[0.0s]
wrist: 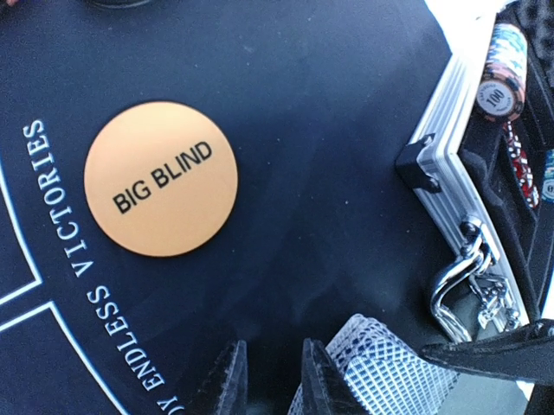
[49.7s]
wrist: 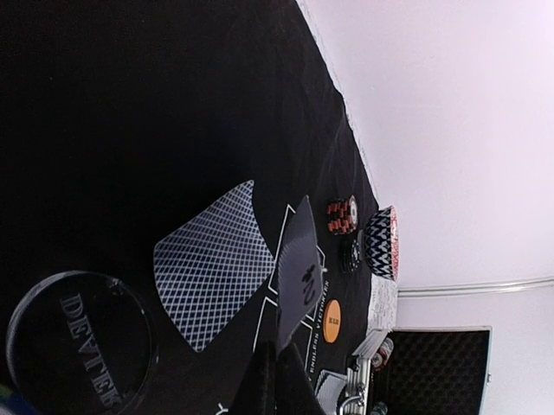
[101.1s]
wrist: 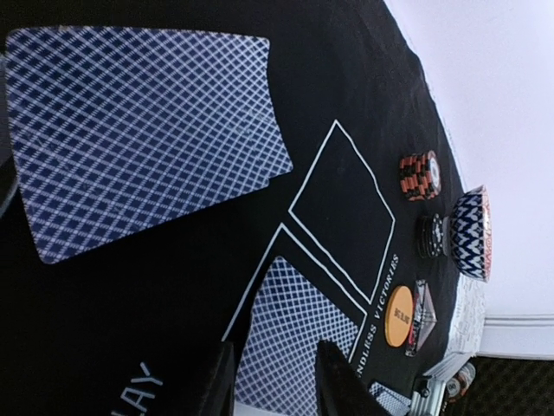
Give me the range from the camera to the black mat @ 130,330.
7.7 centimetres
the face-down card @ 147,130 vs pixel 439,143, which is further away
Pixel 439,143
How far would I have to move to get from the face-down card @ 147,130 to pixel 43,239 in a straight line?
4.3 centimetres
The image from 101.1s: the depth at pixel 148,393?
7.7 centimetres
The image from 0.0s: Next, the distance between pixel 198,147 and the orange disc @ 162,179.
1.6 centimetres
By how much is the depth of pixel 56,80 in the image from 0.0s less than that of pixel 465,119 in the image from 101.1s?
31.0 centimetres
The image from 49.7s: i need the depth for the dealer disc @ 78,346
7.7 centimetres
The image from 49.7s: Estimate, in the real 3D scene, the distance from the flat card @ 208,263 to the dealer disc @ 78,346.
7.8 centimetres
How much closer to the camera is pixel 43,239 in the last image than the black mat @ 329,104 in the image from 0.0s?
6.1 centimetres
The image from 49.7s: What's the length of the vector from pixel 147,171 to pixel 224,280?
7.0 centimetres
